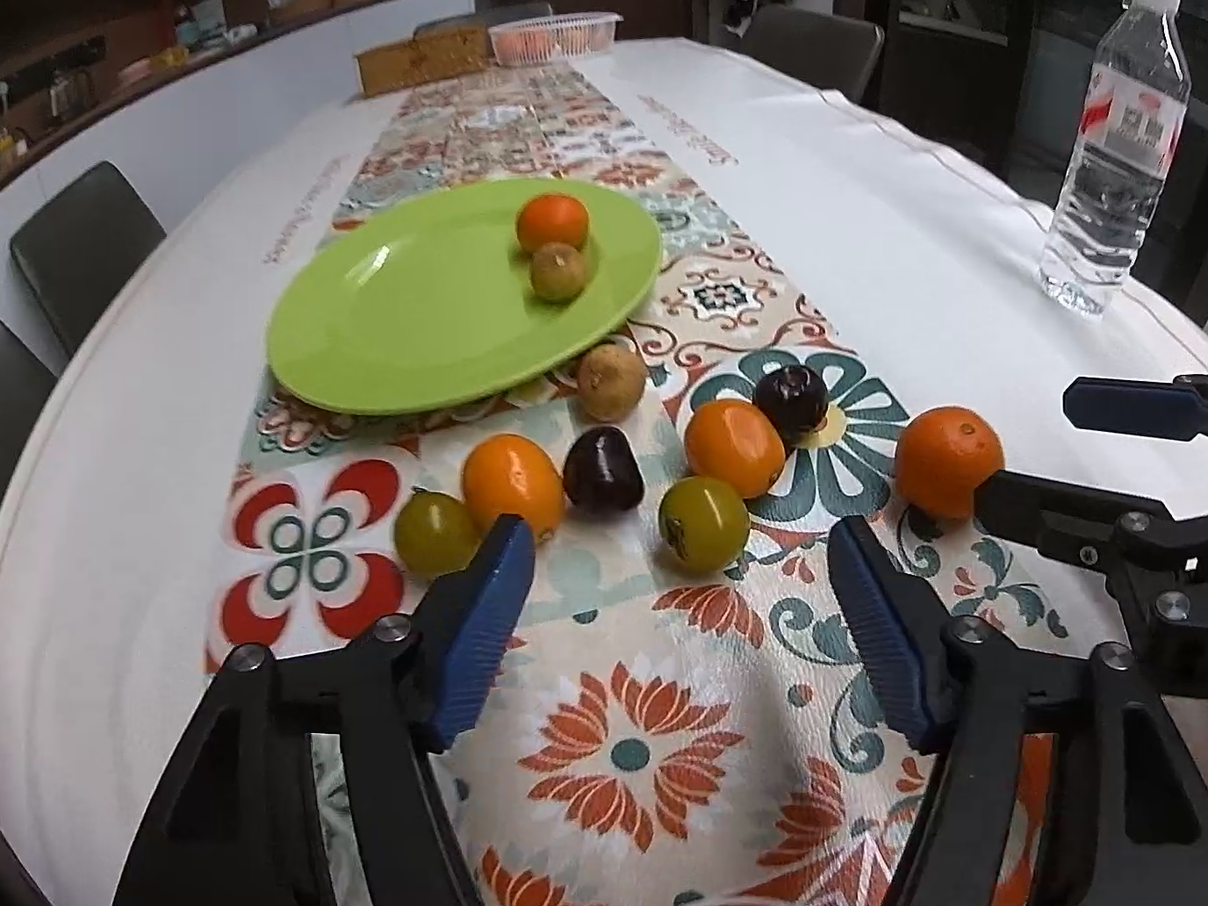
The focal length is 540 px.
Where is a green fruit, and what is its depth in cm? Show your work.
Position in the image: (703, 522)
Endpoints: (683, 479), (725, 565)
Apparent size = √((725 − 683)² + (565 − 479)²) = 96 px
Actual size ≈ 2.8 cm
Depth = focal length × actual size ÷ apparent size = 540 × 2.8 ÷ 96 = 15.8 cm
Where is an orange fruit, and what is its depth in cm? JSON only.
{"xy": [947, 451], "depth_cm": 15.6}
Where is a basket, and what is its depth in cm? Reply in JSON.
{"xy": [566, 35], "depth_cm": 84.2}
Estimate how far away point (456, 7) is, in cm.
142.0
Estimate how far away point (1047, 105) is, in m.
1.032
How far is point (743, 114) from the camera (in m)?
0.531
